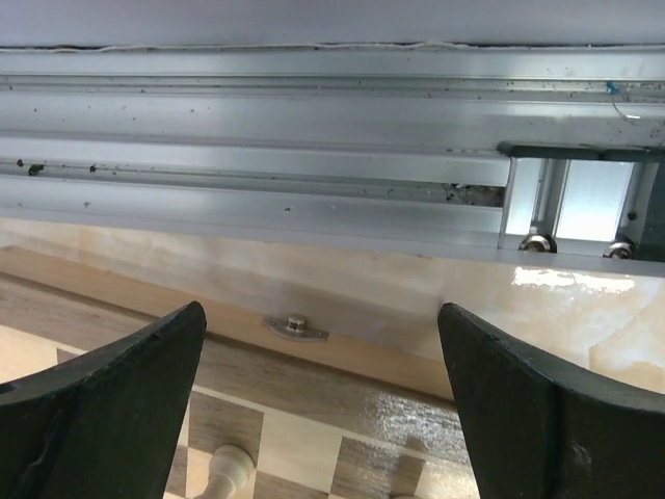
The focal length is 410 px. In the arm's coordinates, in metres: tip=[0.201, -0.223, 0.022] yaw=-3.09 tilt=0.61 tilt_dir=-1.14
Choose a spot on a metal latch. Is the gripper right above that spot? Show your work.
Metal latch: at (294, 327)
Where the gripper would land: (329, 296)
Offset right in the image ≈ -0.014 m
Offset up in the image ≈ -0.013 m
Image right, in the arm's axes = (cos(yaw), sin(yaw)) = (cos(-3.09), sin(-3.09)) = (-0.999, -0.052)
Image up, in the arm's axes = (-sin(yaw), cos(yaw)) = (0.052, -0.999)
Move = offset right * image right + offset up * image up = -0.014 * (-0.999, -0.052) + (-0.013) * (0.052, -0.999) = (0.013, 0.014) m
Goal = tip + move = (0.201, -0.223) + (0.013, 0.014) = (0.214, -0.209) m
Distance to move = sqrt(0.013^2 + 0.014^2) = 0.019 m
Lined up (within 0.02 m)? 0.019 < 0.02, so yes
